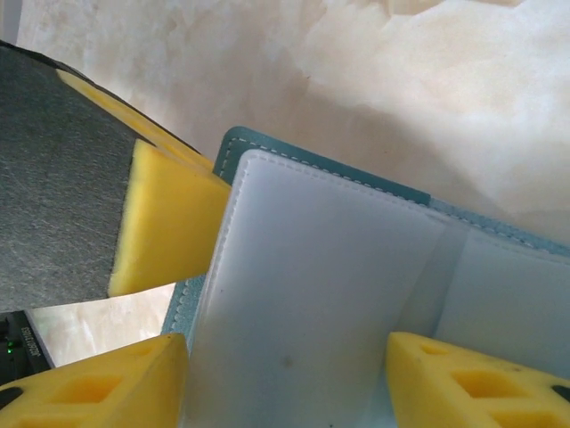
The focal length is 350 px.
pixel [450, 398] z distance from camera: 6 cm.
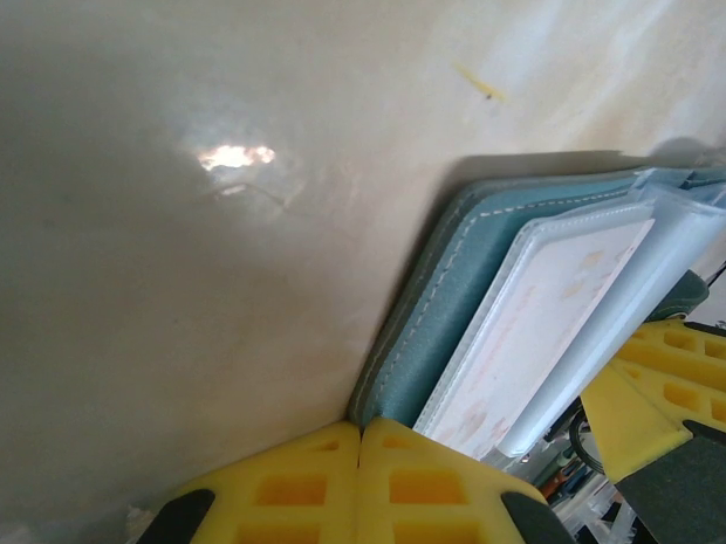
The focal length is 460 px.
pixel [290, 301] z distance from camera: 5 cm.
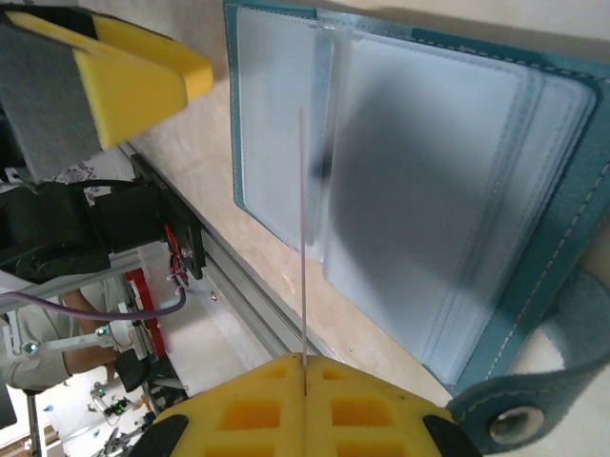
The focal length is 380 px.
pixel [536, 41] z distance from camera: 8 cm.
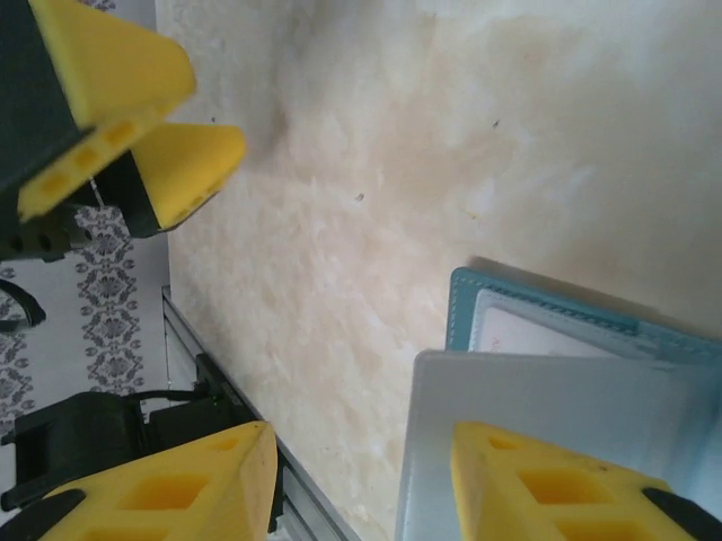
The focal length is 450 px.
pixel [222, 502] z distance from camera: 6 cm.
